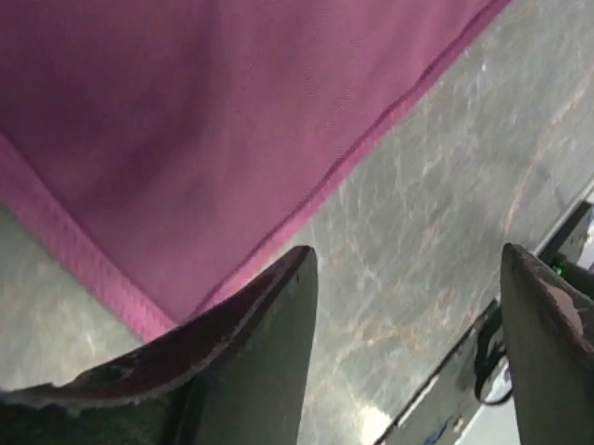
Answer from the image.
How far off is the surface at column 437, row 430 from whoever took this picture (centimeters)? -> Approx. 41.1 cm
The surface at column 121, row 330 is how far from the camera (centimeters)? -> Approx. 16.4 cm
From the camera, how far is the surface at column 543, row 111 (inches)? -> Approx. 13.4 in
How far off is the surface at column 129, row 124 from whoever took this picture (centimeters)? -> Approx. 14.0 cm
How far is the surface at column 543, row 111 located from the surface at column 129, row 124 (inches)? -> Approx. 11.0 in
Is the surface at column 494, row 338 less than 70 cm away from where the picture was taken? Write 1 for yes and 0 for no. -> 1
